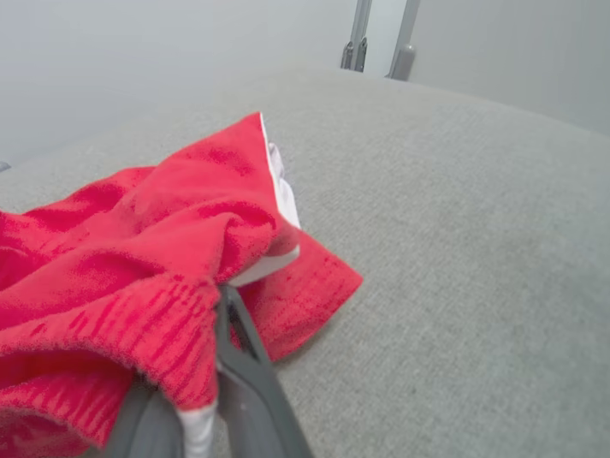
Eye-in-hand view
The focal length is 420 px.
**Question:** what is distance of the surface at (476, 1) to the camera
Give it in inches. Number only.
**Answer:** 33.4

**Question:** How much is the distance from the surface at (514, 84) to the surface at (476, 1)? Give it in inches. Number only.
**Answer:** 6.6

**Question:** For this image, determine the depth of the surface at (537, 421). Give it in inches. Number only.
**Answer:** 8.2

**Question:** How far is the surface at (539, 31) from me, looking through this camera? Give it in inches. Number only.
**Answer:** 32.0

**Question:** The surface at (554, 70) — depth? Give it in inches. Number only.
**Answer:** 32.5

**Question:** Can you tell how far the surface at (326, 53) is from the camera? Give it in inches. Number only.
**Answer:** 42.4

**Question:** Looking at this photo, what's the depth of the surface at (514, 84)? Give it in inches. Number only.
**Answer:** 34.4

